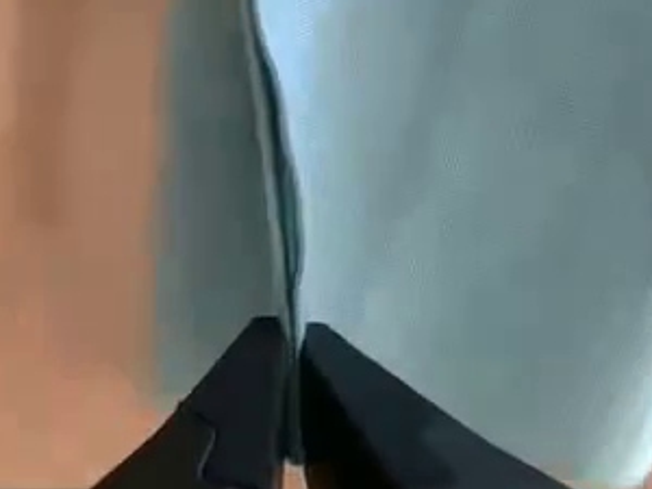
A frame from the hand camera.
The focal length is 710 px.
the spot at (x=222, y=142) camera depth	16 cm.
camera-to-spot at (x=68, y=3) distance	16 cm.
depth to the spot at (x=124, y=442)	15 cm.
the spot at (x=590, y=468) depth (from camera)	15 cm.
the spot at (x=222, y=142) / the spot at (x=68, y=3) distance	5 cm.
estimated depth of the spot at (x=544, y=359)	16 cm.
